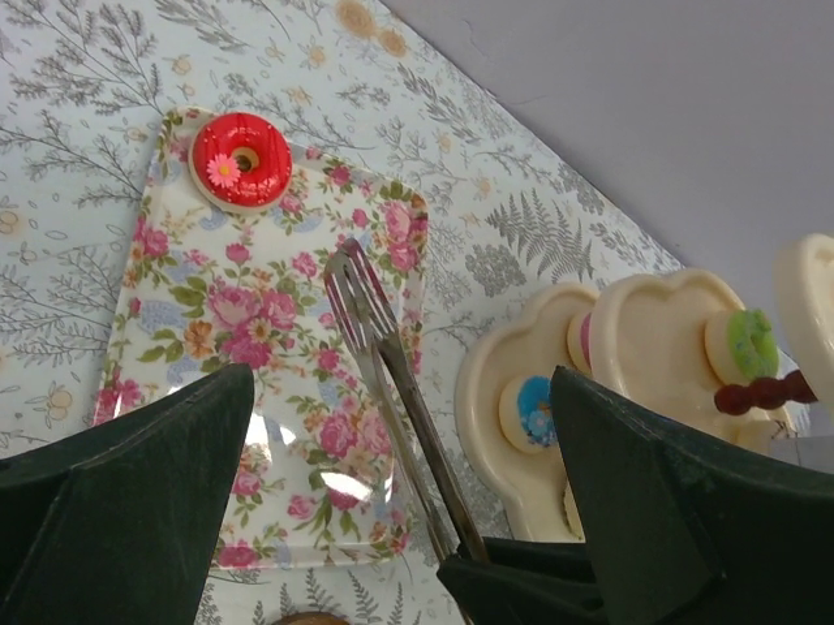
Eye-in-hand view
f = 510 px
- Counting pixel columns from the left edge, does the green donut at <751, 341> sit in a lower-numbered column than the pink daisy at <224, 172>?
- no
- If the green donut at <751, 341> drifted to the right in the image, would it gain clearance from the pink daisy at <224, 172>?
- yes
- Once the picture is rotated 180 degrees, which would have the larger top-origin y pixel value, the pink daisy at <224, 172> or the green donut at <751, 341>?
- the pink daisy
